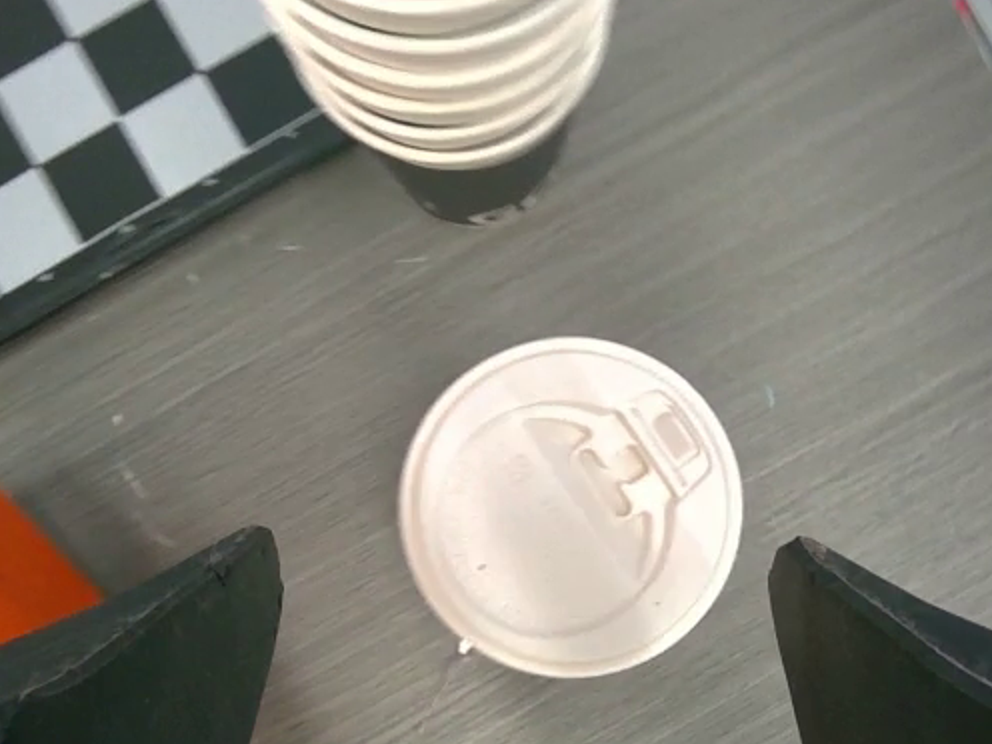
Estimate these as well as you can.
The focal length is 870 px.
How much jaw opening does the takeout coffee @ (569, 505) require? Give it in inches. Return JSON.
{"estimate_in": 3}
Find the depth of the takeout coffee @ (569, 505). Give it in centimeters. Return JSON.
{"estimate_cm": 22}
